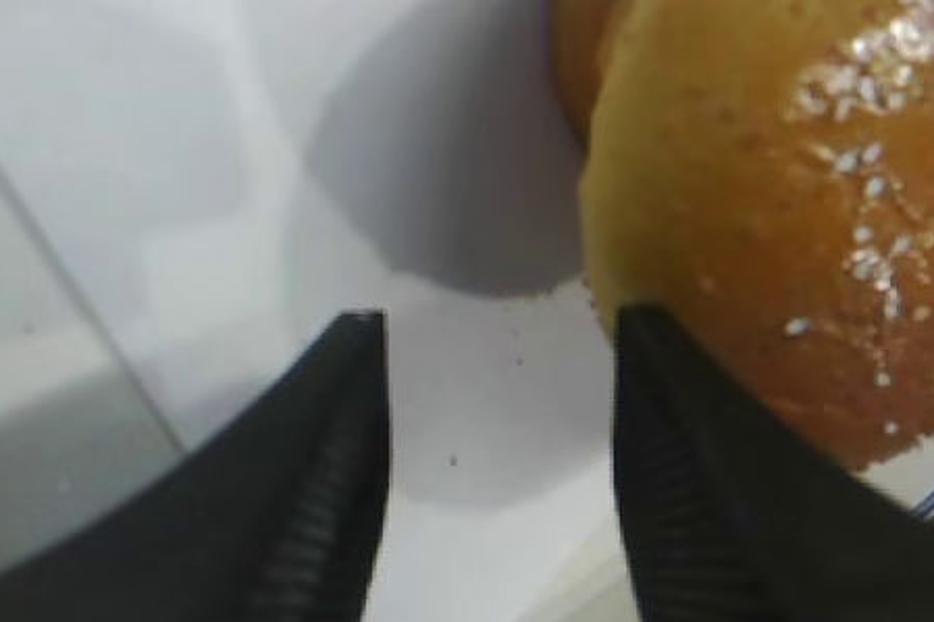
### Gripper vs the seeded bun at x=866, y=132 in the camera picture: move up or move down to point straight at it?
Up

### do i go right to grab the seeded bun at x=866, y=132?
Yes

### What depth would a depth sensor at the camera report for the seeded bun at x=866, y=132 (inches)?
4.6 inches

